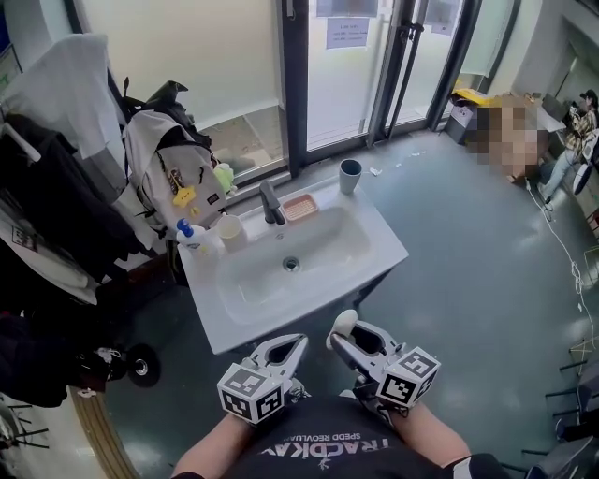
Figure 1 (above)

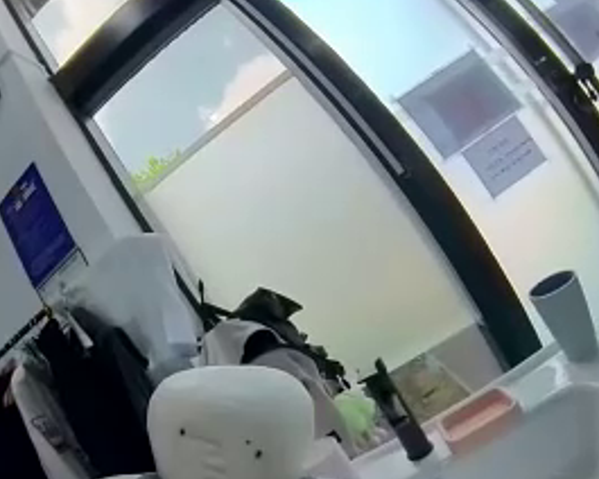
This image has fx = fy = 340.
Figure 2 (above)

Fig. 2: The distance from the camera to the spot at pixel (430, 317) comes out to 1276 millimetres.
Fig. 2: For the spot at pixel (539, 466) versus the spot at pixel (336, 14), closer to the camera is the spot at pixel (539, 466).
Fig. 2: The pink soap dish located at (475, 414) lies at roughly 465 millimetres from the camera.
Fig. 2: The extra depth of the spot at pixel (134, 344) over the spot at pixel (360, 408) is 140 millimetres.
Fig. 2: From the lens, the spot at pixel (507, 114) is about 1319 millimetres away.
